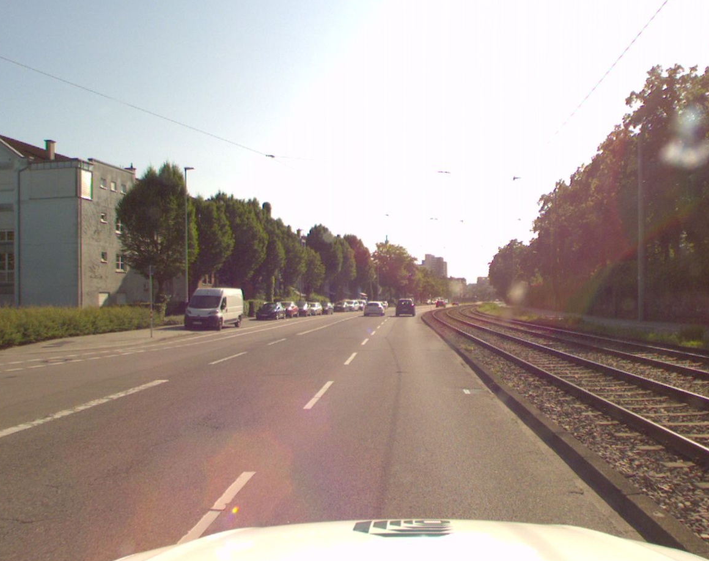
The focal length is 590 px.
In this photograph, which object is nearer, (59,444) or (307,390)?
(59,444)

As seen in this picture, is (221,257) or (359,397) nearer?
(359,397)

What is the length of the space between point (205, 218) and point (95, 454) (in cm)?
3981

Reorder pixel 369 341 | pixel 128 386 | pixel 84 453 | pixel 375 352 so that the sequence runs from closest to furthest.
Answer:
pixel 84 453 → pixel 128 386 → pixel 375 352 → pixel 369 341

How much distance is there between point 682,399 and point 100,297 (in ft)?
134

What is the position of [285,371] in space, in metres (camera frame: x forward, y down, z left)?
(13.42, 2.02, 1.50)

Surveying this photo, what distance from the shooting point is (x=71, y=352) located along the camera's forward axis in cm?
2269

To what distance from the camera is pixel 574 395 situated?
9594 mm

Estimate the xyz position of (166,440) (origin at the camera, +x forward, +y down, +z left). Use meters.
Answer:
(6.72, 1.77, 2.06)

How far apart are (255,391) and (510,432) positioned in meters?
5.11

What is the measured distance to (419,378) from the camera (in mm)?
11642

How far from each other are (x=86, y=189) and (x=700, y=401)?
1626 inches

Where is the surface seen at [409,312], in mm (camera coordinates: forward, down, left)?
(54685, 3033, -5264)

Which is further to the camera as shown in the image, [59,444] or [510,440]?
[59,444]

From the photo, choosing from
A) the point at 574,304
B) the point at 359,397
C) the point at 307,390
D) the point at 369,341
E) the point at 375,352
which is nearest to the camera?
the point at 359,397

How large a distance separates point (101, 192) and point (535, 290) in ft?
181

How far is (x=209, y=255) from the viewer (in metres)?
44.9

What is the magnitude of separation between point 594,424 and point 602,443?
1.25 metres

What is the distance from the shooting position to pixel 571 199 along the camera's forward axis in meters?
61.6

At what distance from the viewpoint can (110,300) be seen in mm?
43771

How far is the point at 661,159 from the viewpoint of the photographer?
35160 mm

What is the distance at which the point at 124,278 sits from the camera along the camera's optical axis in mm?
45350

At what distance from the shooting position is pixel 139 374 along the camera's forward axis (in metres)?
13.5
